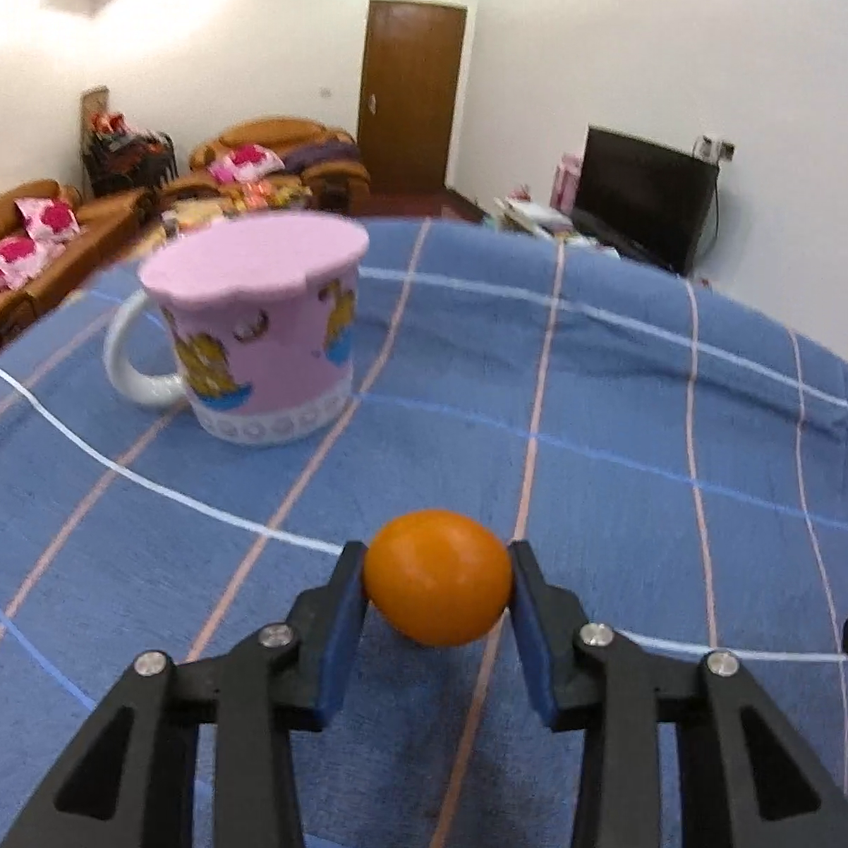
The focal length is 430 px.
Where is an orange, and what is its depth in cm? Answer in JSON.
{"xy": [434, 572], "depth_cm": 9.7}
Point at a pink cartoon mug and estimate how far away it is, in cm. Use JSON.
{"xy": [255, 298], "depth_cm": 13.5}
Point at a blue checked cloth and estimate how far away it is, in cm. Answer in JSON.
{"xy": [717, 467], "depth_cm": 20.3}
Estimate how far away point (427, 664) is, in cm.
12.3
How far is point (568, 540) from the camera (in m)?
0.163
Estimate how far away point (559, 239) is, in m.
1.611
